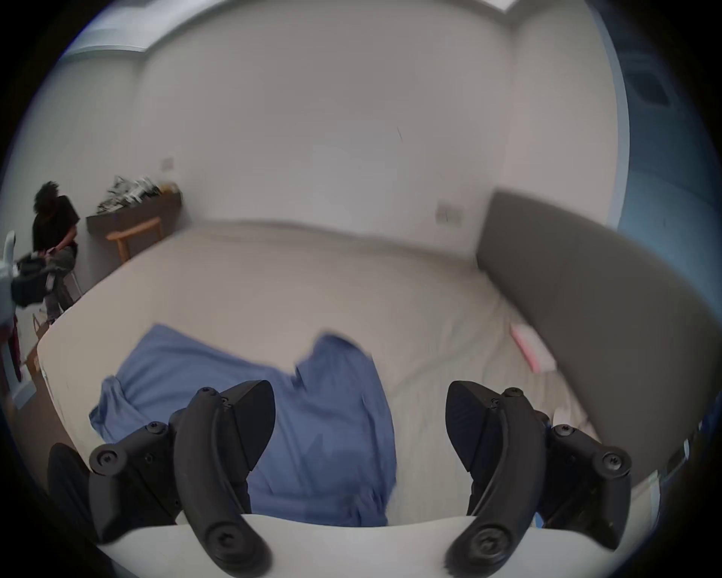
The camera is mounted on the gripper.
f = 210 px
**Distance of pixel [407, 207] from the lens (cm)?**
I'd estimate 123.0 cm.

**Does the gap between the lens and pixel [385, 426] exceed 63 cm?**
no

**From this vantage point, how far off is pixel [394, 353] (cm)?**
I'd estimate 54.6 cm.

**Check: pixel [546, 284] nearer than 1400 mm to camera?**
yes

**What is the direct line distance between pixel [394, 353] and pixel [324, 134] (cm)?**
Roughly 121.6 cm in a straight line.

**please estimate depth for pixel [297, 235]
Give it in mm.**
It's about 1218 mm away.

